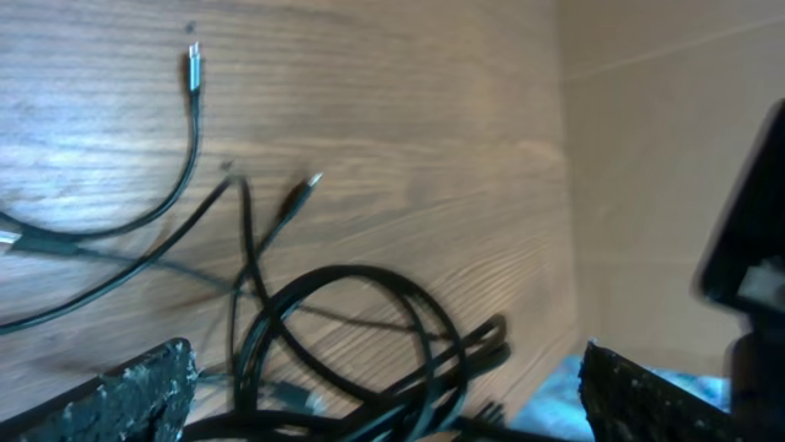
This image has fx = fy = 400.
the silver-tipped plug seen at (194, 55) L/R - left
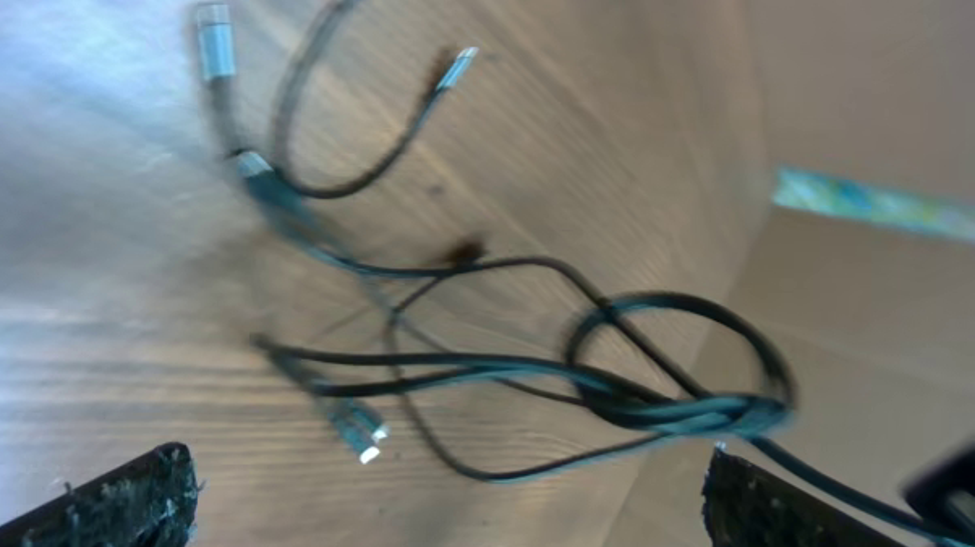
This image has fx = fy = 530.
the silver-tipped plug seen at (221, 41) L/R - left
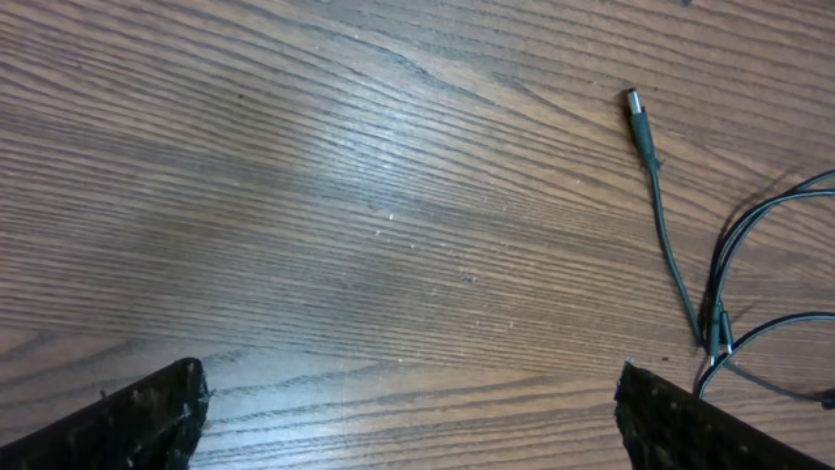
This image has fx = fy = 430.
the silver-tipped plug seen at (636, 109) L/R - right
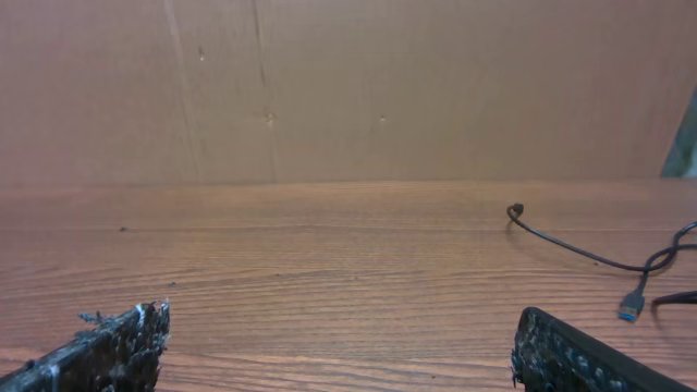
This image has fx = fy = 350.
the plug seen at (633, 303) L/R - right
